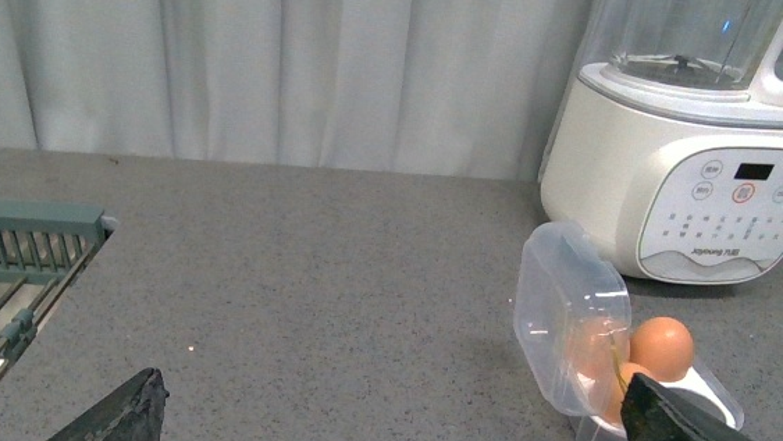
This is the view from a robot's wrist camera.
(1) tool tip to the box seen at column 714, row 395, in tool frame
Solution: Right: 24.0 cm, down: 17.8 cm, forward: 20.0 cm
